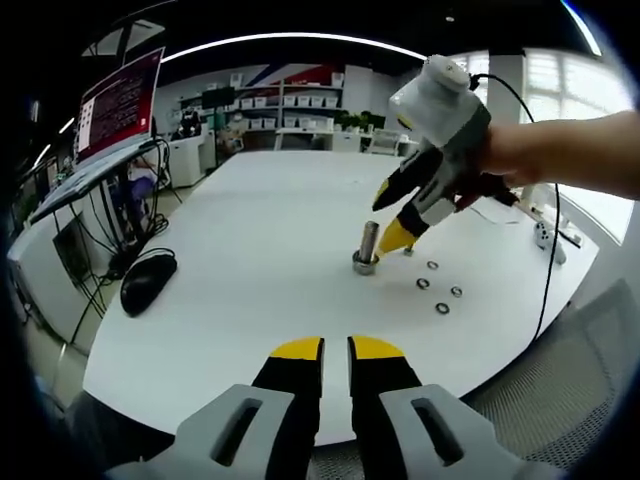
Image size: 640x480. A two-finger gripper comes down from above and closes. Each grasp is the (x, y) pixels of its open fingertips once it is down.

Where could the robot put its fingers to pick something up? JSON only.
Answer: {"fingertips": [[355, 245], [381, 245]]}

